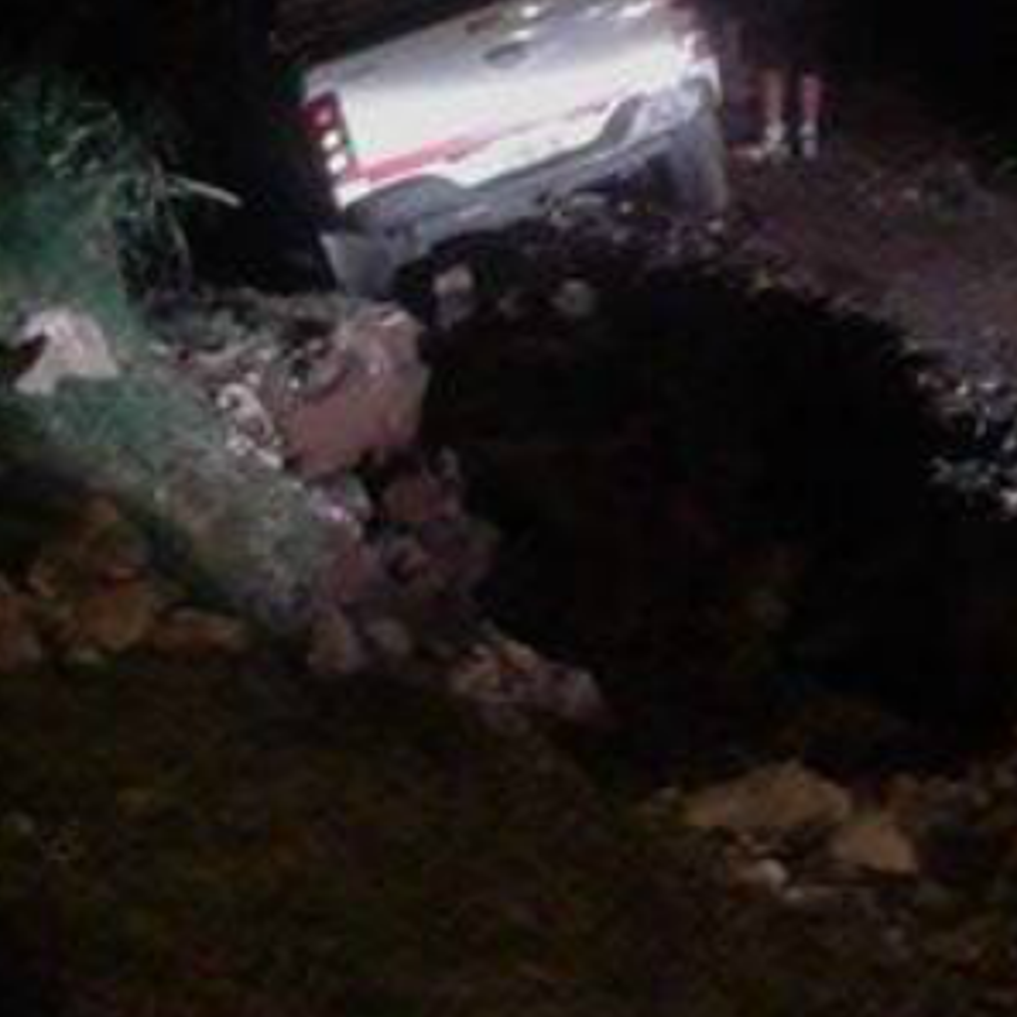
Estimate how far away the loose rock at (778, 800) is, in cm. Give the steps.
Edges: (681, 818), (849, 790)
Real size: about 38.5 cm
Apparent size = sqrt((849 - 681)^2 + (818 - 790)^2) = 170 px
Focal length: about 3520 px
Distance = focal length * real size / apparent size = 3520 * 38.5 / 170 = 797.2 cm
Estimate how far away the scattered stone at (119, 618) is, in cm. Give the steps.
Edges: (61, 639), (163, 597)
Real size: about 25.3 cm
Apparent size = sqrt((163 - 61)^2 + (639 - 597)^2) = 110 px
Distance = focal length * real size / apparent size = 3520 * 25.3 / 110 = 809.6 cm
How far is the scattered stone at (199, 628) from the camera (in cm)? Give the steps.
Edges: (149, 633), (249, 635)
Real size: about 23.5 cm
Apparent size = sqrt((249 - 149)^2 + (635 - 633)^2) = 100 px
Distance = focal length * real size / apparent size = 3520 * 23.5 / 100 = 827.2 cm
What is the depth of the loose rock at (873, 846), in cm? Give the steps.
Edges: (827, 848), (917, 848)
Real size: about 19.9 cm
Apparent size = 917 - 827 = 90 px
Distance = focal length * real size / apparent size = 3520 * 19.9 / 90 = 778.3 cm
